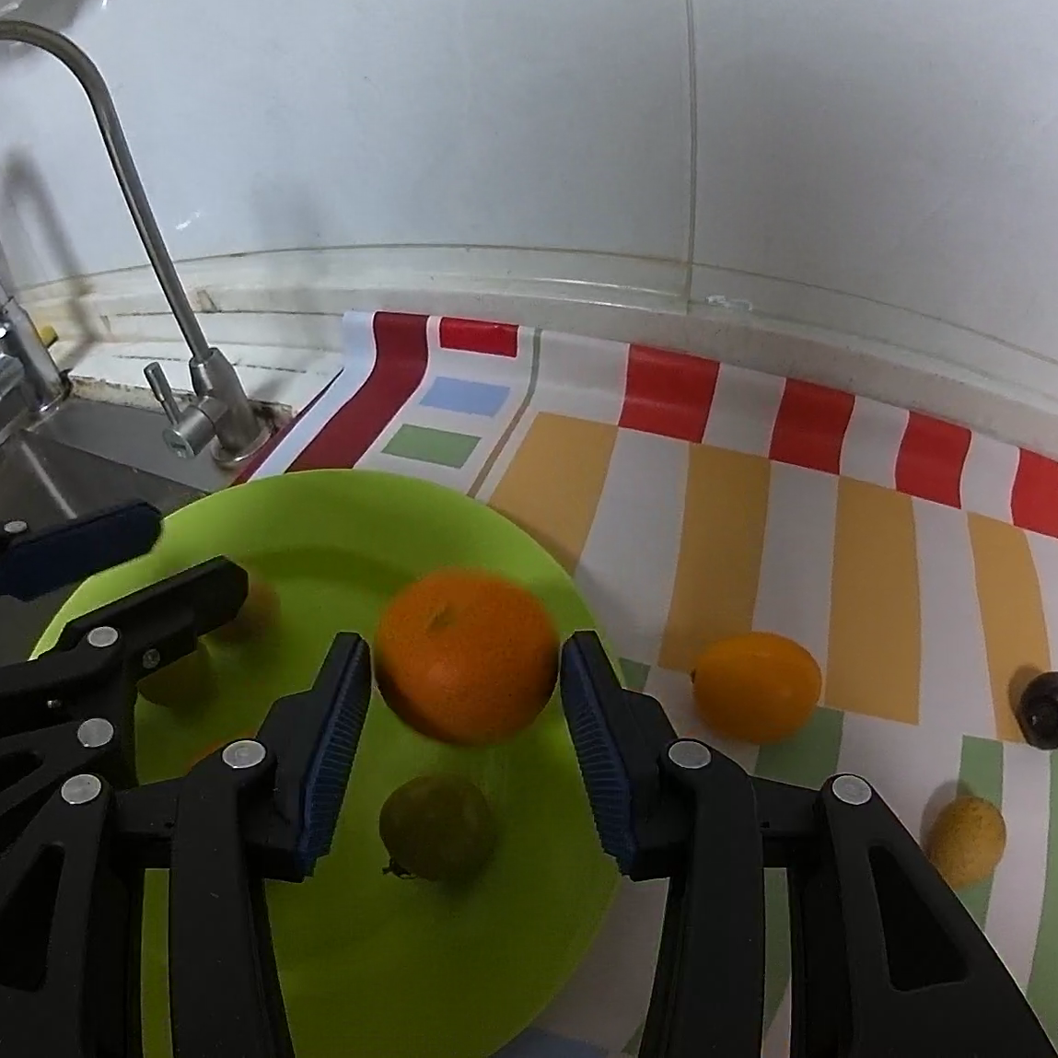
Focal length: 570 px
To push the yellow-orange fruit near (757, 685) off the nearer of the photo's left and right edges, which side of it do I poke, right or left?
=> left
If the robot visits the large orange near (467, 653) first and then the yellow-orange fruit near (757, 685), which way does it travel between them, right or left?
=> right
